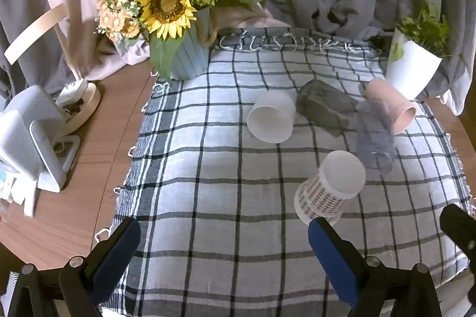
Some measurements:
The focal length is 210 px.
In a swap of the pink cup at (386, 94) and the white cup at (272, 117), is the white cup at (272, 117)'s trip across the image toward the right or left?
Right

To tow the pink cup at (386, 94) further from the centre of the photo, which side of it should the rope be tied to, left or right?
Right

